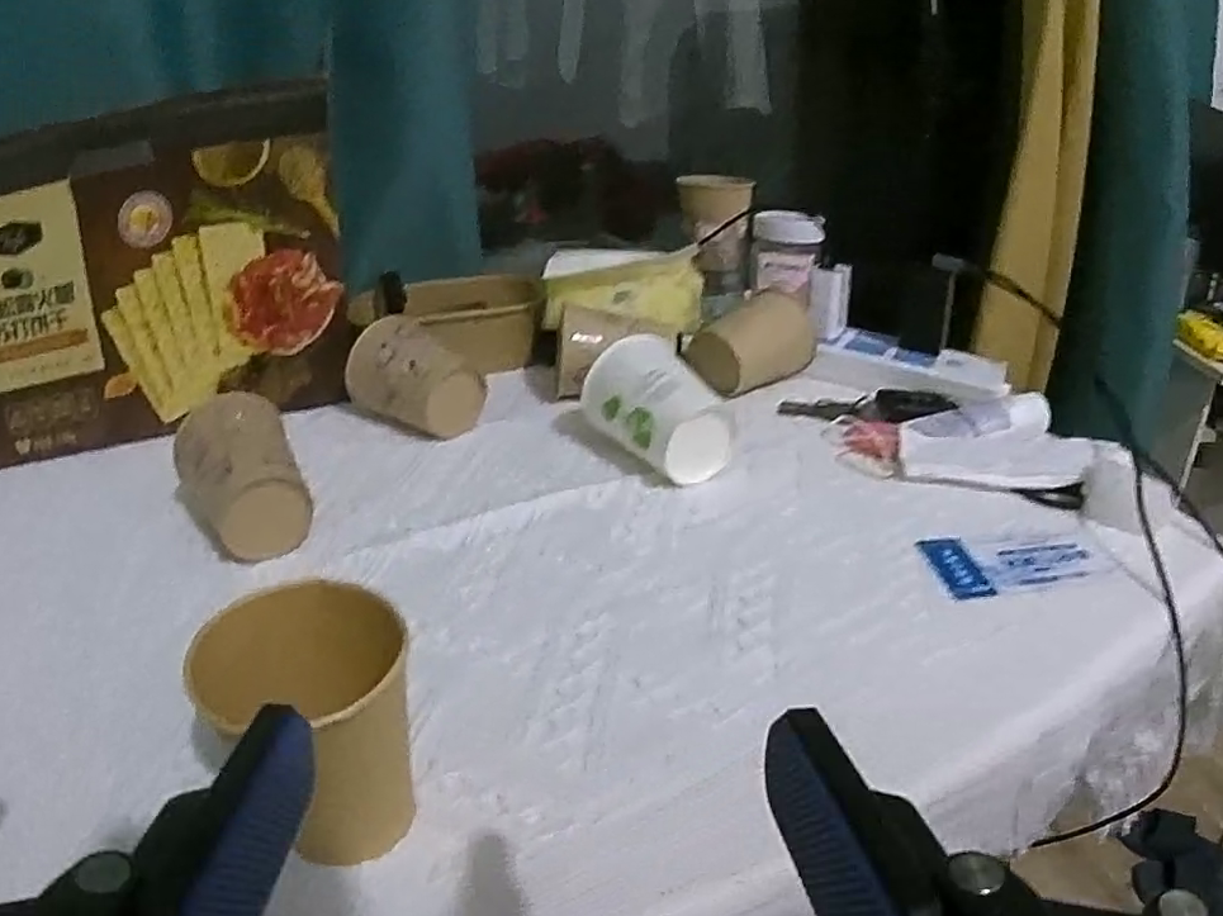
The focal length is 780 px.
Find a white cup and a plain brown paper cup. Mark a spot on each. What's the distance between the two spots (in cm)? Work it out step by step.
White cup: at (639, 389), depth ~ 45.9 cm
Plain brown paper cup: at (231, 452), depth ~ 39.7 cm
Gap in the image plane ~ 23.0 cm
Depth gap = 45.9 - 39.7 = 6.2 cm
Distance = sqrt(gap in the image plane**2 + depth gap**2) = sqrt(23.0**2 + 6.2**2) = 23.8 cm
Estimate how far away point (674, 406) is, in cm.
44.1
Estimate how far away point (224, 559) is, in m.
0.415
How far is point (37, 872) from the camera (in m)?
0.226
